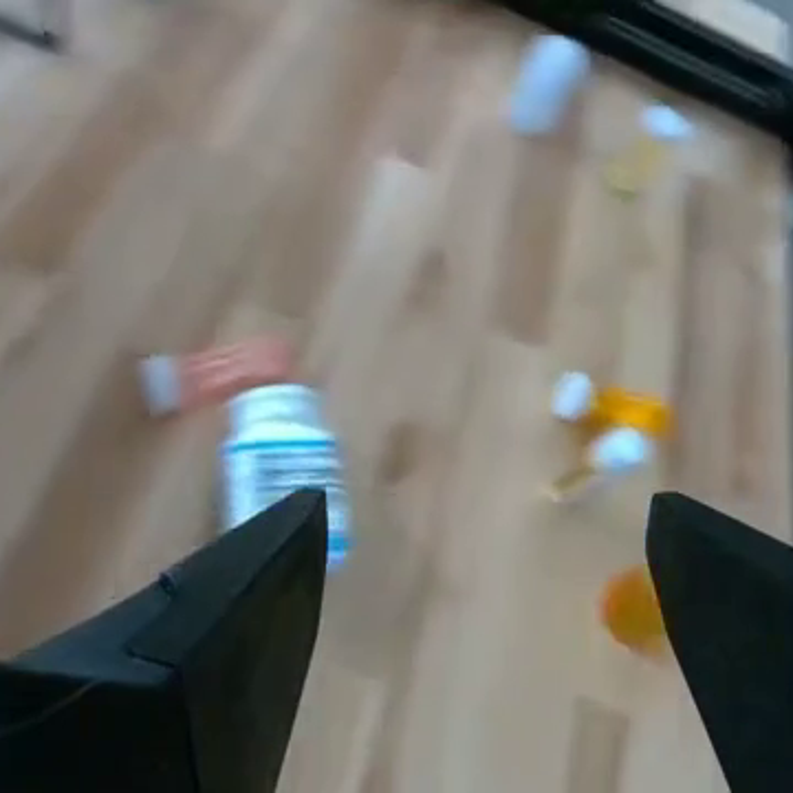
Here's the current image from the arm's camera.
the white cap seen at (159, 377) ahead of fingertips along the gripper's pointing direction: 22.7 cm
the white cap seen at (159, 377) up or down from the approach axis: down
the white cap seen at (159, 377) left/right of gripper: left
